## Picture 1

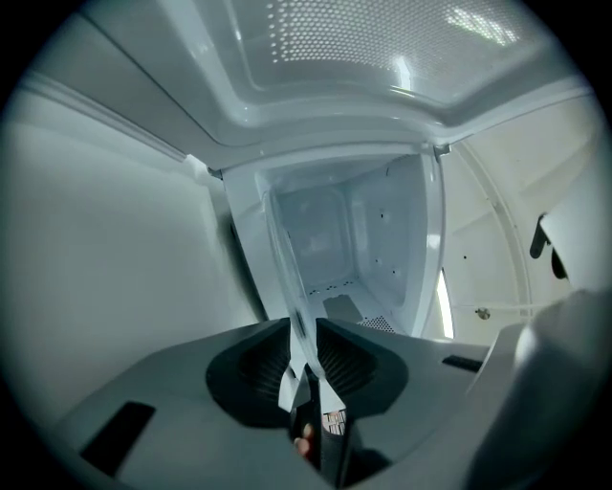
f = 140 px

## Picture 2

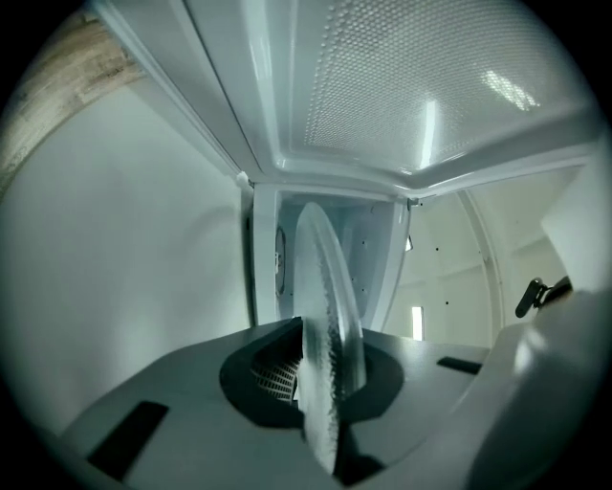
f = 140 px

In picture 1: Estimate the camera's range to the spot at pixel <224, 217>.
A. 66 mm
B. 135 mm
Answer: B
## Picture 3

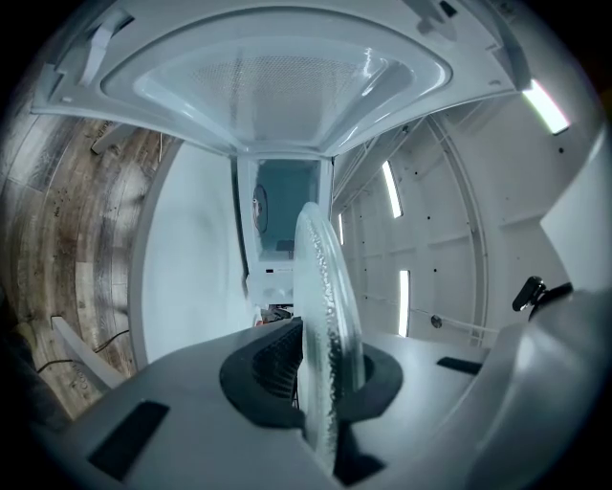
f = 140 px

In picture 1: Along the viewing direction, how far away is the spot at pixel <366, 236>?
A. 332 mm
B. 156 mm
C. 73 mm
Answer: A
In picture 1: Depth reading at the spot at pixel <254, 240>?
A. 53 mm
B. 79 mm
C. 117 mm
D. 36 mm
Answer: C
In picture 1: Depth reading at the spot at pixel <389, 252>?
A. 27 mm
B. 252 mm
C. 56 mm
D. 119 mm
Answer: B
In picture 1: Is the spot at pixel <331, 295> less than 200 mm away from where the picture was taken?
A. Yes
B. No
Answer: B
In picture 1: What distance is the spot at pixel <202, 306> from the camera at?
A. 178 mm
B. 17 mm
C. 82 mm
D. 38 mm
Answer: C
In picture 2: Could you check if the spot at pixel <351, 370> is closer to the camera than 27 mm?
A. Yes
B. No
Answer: B
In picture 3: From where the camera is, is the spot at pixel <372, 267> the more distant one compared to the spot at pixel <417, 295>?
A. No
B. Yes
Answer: B
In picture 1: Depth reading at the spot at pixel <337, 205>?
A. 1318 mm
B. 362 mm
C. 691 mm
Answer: B
